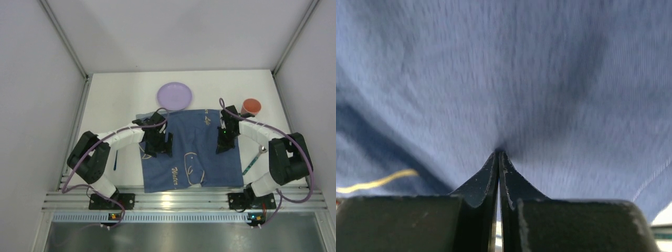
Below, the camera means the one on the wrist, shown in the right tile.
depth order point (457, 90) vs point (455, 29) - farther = point (457, 90)
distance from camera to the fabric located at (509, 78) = 0.103 meters
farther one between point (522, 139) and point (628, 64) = point (522, 139)
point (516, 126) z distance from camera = 0.126 meters
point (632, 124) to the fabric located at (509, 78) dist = 0.066 meters
